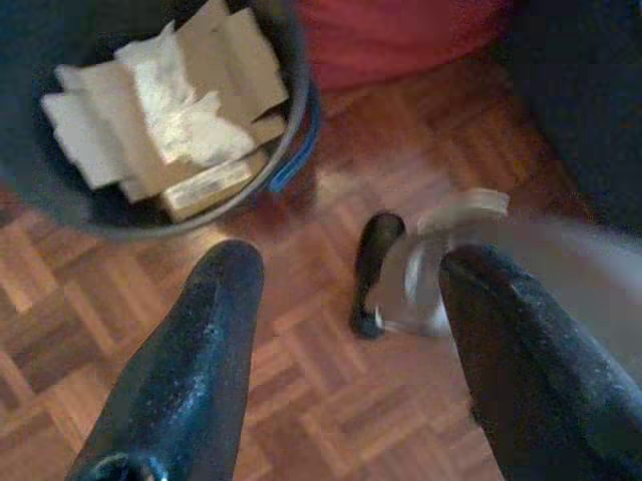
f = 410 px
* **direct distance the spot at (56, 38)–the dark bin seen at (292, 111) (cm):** 25.2
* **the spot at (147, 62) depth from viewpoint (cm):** 47.8
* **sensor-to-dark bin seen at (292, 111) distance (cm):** 41.6
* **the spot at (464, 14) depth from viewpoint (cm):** 47.2
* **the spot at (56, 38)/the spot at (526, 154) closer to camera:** spot at (56, 38)
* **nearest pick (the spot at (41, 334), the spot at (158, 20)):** spot at (158, 20)
